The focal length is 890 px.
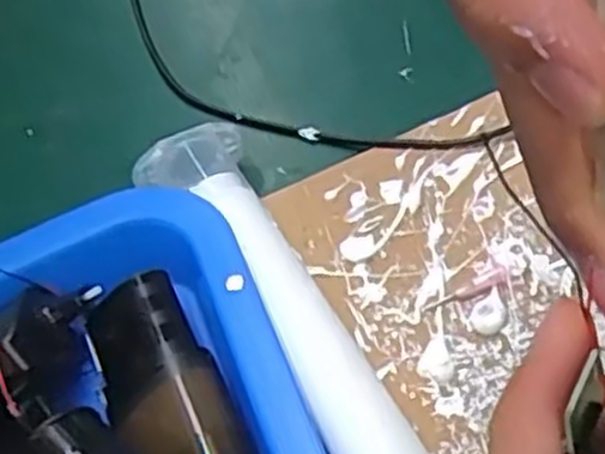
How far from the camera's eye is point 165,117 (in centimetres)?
38.9

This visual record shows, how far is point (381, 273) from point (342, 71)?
0.10 m

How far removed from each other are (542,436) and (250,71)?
290mm

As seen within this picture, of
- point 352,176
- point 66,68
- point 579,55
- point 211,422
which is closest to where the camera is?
point 579,55

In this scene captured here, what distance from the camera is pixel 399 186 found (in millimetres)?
341

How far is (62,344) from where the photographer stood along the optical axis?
1.034 ft

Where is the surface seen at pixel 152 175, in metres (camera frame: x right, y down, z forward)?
(-0.054, -0.020, 0.348)

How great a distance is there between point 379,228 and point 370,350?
0.05 metres

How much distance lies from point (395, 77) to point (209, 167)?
87mm

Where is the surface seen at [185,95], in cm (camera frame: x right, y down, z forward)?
(-4.9, -5.6, 39.3)

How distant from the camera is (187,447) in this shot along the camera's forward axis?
0.28 meters

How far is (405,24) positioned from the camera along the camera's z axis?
38.9 cm

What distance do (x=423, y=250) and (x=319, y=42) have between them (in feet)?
0.39

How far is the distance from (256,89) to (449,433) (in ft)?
0.57

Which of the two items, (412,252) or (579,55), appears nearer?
(579,55)

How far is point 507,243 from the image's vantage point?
316 millimetres

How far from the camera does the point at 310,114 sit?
370mm

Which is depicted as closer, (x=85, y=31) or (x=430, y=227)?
(x=430, y=227)

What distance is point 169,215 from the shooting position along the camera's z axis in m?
0.31

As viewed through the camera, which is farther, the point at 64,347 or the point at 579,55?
the point at 64,347

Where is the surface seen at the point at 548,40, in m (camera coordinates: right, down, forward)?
(0.031, -0.023, 0.108)

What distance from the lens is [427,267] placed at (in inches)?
12.63

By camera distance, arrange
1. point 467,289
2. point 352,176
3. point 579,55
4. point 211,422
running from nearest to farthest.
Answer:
point 579,55, point 211,422, point 467,289, point 352,176
